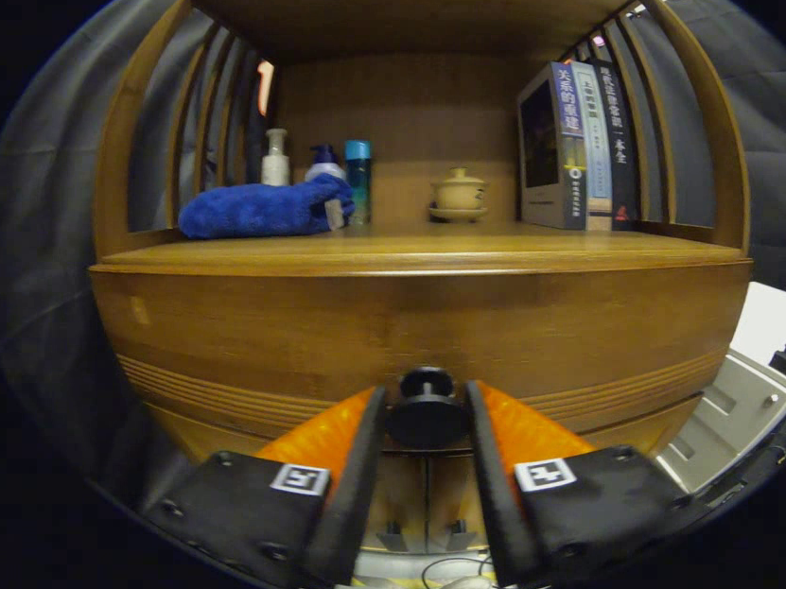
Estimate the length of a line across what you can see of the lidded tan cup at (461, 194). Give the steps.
Physical size ≈ 7.5 cm
Edges: (432, 194), (484, 194)
Apparent size = 484 − 432 = 52 px
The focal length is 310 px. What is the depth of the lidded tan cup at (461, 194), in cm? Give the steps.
Distance = focal length × physical size ÷ apparent size = 310 × 7.5 ÷ 52 = 44.7 cm
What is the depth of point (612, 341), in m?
0.166
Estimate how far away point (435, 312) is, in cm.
15.7
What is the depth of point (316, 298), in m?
0.155
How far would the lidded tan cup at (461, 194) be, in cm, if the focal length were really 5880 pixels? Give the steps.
Distance = focal length × physical size ÷ apparent size = 5880 × 7.5 ÷ 52 = 848.1 cm
